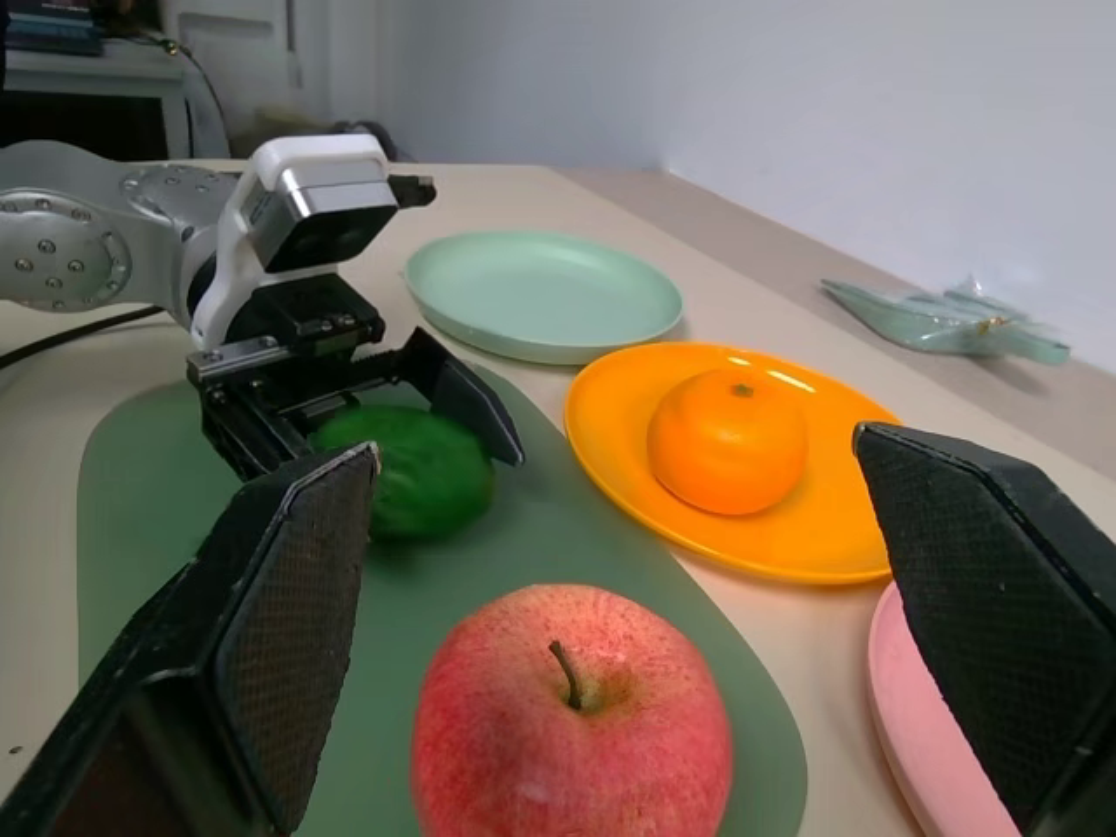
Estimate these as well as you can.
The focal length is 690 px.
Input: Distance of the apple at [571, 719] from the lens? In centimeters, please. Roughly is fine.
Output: ~15 centimeters.
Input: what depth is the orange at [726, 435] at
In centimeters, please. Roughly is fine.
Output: ~31 centimeters.
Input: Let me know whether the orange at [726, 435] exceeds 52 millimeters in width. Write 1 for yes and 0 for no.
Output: 1
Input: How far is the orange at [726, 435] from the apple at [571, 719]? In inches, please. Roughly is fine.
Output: ~7 inches.
